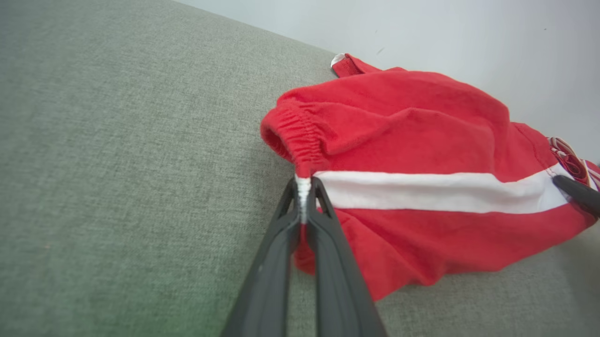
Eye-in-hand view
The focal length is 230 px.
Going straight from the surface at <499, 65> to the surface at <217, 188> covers thirty inches.
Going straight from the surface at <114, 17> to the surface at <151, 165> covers seven inches.
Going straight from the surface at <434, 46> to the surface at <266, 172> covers twenty-three inches.
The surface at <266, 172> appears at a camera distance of five inches.
